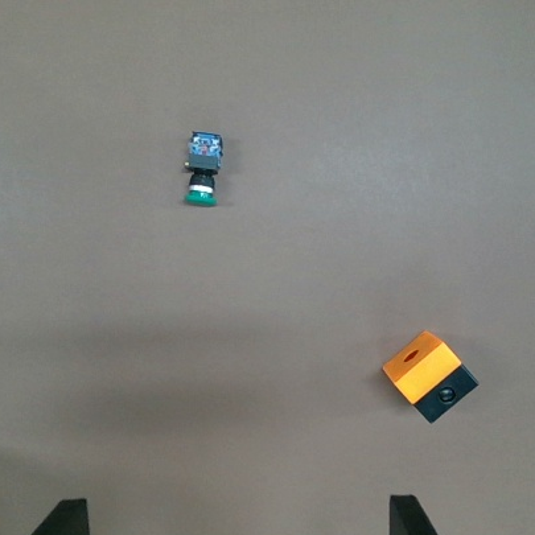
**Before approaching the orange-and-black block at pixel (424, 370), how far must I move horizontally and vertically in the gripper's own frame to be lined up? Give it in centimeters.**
right: 18.2 cm, down: 4.4 cm

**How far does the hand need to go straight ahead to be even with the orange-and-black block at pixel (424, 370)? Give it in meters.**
approx. 0.399 m

